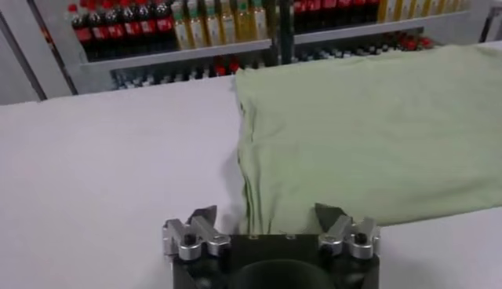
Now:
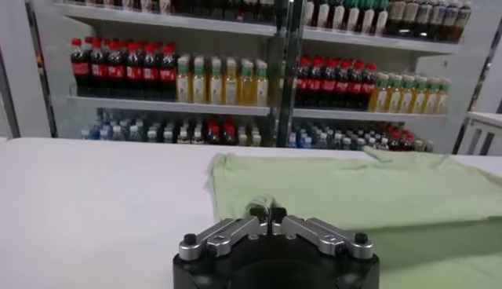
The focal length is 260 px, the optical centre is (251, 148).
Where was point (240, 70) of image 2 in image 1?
[235, 4]
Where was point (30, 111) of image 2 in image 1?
[55, 87]
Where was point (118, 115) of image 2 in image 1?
[130, 75]
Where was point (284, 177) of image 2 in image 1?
[269, 94]
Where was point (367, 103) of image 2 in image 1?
[375, 13]
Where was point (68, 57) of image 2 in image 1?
[70, 25]
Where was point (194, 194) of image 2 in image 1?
[191, 118]
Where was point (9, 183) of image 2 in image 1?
[49, 132]
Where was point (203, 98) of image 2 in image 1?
[204, 41]
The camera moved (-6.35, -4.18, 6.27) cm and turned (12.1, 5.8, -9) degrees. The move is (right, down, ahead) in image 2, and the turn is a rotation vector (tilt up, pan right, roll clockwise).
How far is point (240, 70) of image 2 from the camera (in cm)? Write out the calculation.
Match in image 1: (235, 4)
Lens distortion: small
Without the rotation = (235, 4) rotated by (-12.1, -5.8, 9) degrees = (228, 66)
Shift in x = 228 - 240 = -12 px
Pixels from centre = 228 - 251 = -23 px
Depth = (focal length * move right - pixels from centre * move ahead) / shift = (260 * (-6.35) - (-23) * 6.27) / (-12) = (-1651 - (-144.21)) / (-12) = -1506.79 / (-12) = 125.6 cm
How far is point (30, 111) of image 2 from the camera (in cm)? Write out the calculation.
Match in image 1: (55, 87)
Lens distortion: small
Without the rotation = (55, 87) rotated by (-12.1, -5.8, 9) degrees = (28, 107)
Shift in y = 107 - 111 = -4 px, too small to triangulate
Depth by eye: about 169.2 cm
